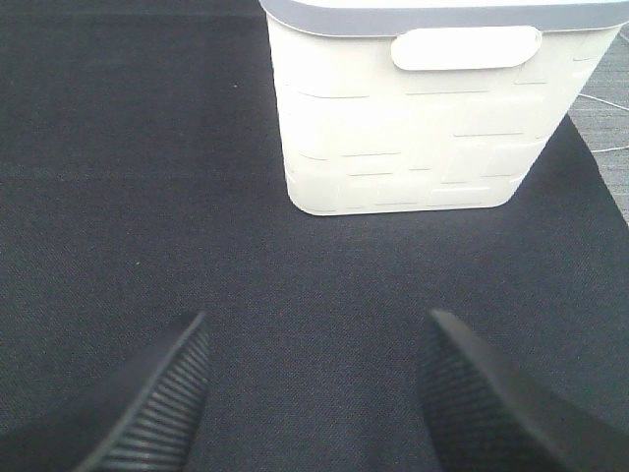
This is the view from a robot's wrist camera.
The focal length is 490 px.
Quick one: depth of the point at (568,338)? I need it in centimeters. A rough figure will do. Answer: 38
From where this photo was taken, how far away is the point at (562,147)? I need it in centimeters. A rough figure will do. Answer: 52
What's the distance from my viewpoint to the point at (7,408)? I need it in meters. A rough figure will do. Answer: 0.34
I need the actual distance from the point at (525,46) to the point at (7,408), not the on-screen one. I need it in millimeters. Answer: 410
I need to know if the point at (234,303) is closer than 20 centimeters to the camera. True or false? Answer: False
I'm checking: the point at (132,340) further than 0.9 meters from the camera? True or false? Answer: False
